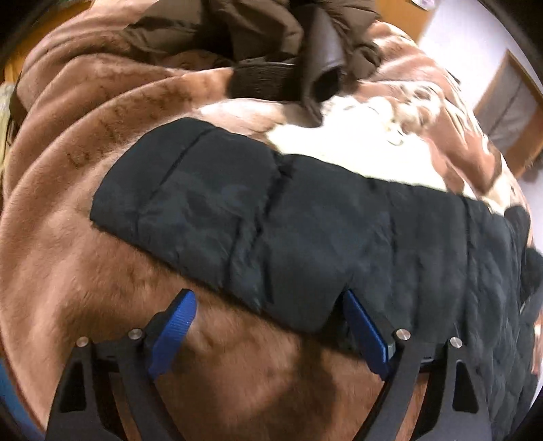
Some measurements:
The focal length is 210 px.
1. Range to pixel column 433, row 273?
111 millimetres
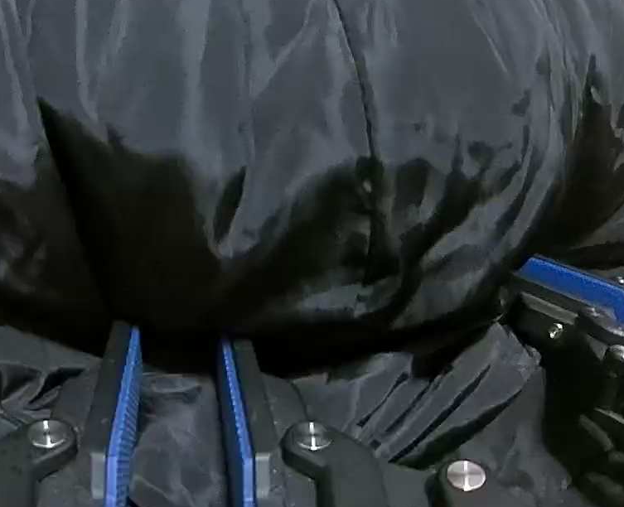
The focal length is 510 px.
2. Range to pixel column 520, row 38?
118 millimetres
